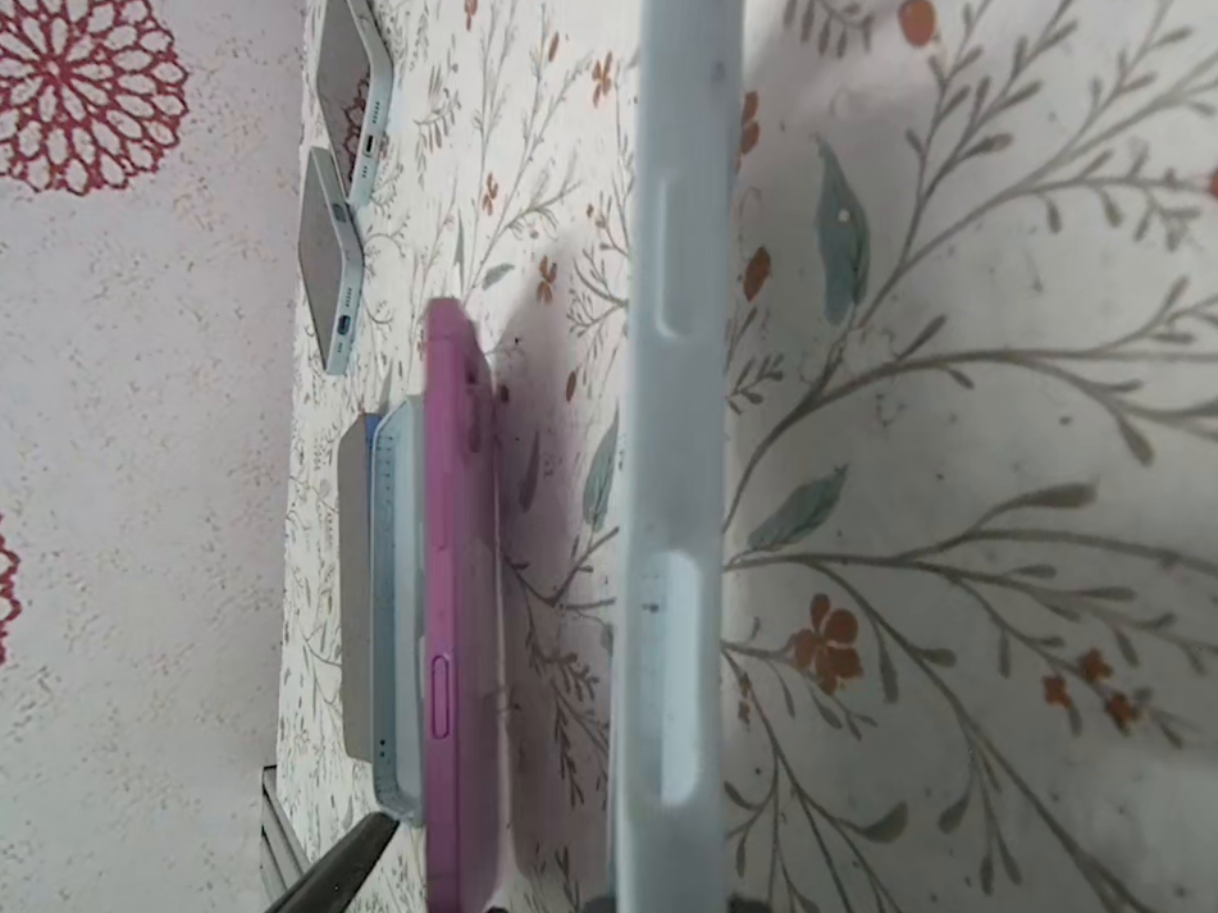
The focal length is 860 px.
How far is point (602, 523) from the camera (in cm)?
21.4
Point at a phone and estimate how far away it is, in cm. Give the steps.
Location: (325, 234)
Edges: (331, 158), (331, 373)
Apparent size = 373 − 158 = 215 px
True size ≈ 13.0 cm
Depth = focal length × true size / apparent size = 860 × 13.0 / 215 = 52.0 cm
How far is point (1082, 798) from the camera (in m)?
0.105
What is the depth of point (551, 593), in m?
0.239
